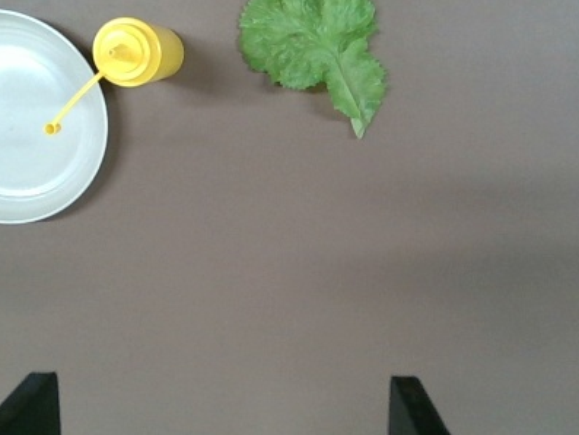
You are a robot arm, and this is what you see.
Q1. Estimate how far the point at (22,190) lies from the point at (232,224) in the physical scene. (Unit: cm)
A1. 20.8

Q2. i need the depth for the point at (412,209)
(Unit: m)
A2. 0.570

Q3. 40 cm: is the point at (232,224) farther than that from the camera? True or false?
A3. true

